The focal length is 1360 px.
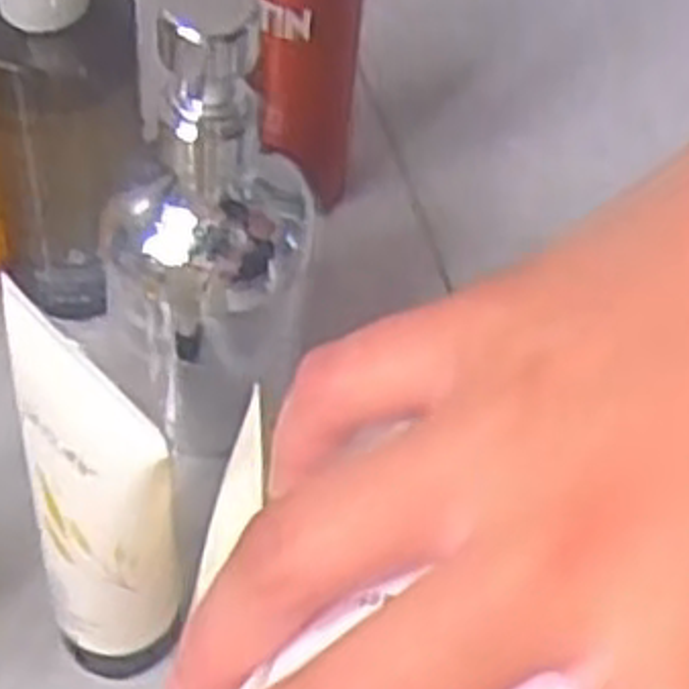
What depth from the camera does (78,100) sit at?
0.463 meters

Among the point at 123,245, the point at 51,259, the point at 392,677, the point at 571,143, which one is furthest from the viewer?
the point at 571,143

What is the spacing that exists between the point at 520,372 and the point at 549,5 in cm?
50.9

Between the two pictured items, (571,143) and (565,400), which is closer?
(565,400)

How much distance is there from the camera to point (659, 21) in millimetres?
671

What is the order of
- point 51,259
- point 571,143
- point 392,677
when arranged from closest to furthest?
point 392,677 < point 51,259 < point 571,143

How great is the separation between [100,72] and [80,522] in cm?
16.3

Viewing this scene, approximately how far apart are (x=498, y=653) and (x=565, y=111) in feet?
1.595

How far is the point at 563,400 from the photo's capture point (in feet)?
0.651

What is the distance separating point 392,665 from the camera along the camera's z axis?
0.631 ft

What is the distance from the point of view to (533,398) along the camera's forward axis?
20.2 cm

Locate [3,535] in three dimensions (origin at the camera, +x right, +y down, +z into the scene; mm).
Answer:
(-126, 70, 510)

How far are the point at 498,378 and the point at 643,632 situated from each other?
1.66 inches

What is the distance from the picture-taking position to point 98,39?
45.7cm

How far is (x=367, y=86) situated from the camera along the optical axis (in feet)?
2.086

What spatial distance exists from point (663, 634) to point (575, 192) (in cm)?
45.4

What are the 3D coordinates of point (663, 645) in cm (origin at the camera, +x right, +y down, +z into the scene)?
(4.2, 4.0, 18.8)

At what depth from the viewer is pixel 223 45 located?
377 mm

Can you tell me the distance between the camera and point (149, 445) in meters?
0.343

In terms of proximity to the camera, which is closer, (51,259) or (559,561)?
(559,561)

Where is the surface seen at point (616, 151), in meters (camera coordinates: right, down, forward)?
(0.126, -0.090, 0.631)

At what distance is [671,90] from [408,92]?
0.411 feet

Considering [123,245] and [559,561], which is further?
[123,245]
